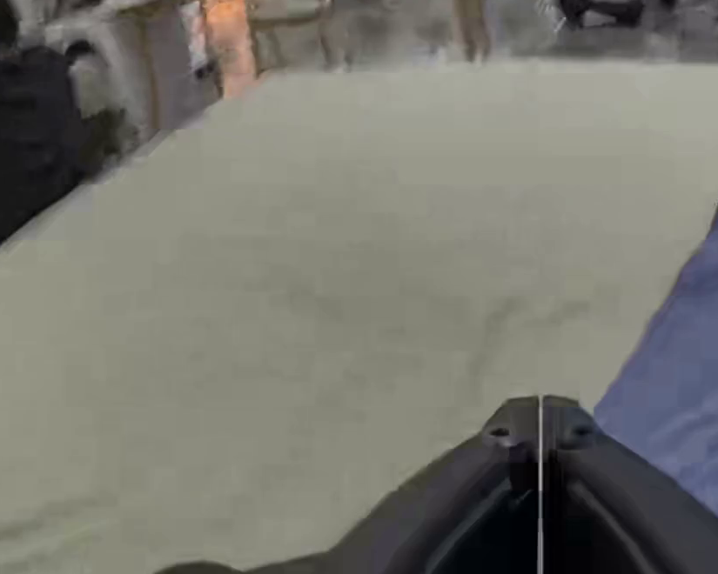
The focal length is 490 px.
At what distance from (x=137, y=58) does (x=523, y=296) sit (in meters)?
2.43

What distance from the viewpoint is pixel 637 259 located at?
1.230ft

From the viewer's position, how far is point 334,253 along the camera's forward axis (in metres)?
0.49

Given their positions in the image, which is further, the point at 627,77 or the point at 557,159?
the point at 627,77

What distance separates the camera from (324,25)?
2720 millimetres

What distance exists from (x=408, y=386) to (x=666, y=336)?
7.27 inches

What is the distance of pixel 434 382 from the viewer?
1.102 feet

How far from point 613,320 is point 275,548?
0.909 ft

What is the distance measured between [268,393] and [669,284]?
1.056 feet

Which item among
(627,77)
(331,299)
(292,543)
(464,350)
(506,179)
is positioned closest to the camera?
(292,543)

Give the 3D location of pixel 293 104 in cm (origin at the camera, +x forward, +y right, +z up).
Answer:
(96.7, -14.7, 35.6)

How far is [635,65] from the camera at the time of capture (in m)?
0.83

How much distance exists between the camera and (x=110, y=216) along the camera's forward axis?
2.327ft

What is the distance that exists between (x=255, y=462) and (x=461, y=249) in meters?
0.26

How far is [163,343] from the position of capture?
1.453ft

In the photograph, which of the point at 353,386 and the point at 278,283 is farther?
the point at 278,283

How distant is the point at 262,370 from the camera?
1.268 feet

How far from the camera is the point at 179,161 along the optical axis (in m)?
0.84

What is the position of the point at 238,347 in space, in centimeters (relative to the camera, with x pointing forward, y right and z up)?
(41.4, -10.1, -5.1)

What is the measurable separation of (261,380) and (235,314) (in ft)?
0.30

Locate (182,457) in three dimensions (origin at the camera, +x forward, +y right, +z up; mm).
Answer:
(338, -130, -120)

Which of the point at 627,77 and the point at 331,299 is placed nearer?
the point at 331,299

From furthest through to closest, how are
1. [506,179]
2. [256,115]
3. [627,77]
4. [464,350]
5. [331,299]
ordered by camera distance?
[256,115] > [627,77] > [506,179] > [331,299] > [464,350]
